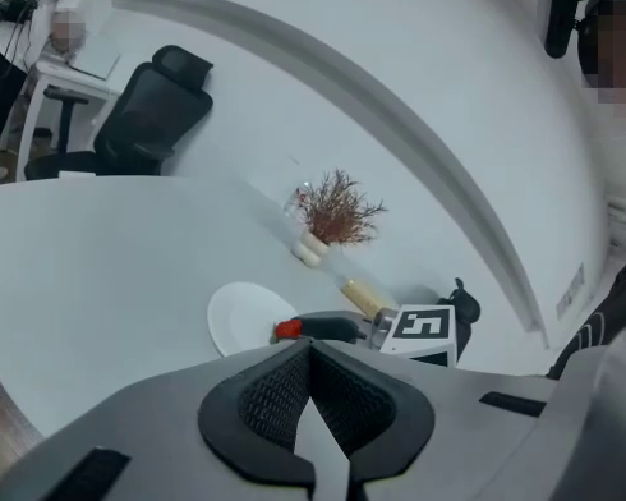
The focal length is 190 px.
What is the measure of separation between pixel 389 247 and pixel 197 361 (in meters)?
1.025

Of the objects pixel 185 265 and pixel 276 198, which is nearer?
pixel 185 265

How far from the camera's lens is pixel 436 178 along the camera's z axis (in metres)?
0.897

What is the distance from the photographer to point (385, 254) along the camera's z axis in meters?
1.035

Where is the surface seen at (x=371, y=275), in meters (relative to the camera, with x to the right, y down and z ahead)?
(0.326, 0.140, 1.056)

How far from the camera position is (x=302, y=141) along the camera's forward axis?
0.862m

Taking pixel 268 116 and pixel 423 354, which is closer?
pixel 423 354

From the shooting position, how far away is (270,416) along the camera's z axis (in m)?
0.068

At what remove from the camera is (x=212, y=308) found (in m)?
0.197

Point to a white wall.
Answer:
(429, 23)

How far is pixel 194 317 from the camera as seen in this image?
0.592ft

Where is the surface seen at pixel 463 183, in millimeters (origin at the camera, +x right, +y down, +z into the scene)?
(792, -349, 846)

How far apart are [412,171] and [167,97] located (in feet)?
4.285

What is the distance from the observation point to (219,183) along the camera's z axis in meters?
0.608

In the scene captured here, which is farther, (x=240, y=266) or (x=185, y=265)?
(x=240, y=266)

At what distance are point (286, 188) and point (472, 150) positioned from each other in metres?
0.936

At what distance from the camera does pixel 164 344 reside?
13.4 cm

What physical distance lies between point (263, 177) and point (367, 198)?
0.535m
